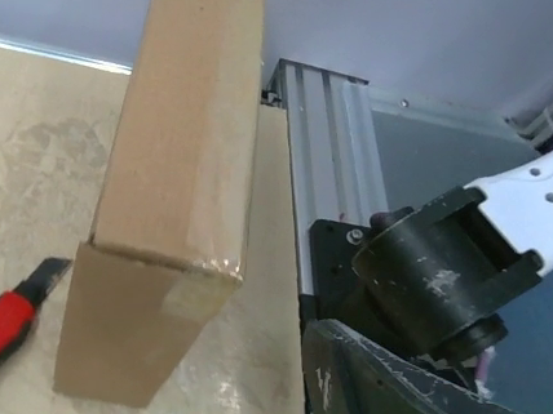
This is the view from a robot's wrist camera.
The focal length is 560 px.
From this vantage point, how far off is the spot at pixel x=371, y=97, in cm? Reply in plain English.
It's about 60.8 cm away.
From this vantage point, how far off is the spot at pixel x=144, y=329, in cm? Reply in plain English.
It's about 24.6 cm away.
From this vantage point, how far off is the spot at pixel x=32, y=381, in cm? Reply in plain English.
It's about 32.4 cm away.
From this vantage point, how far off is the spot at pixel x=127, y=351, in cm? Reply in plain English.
It's about 26.7 cm away.
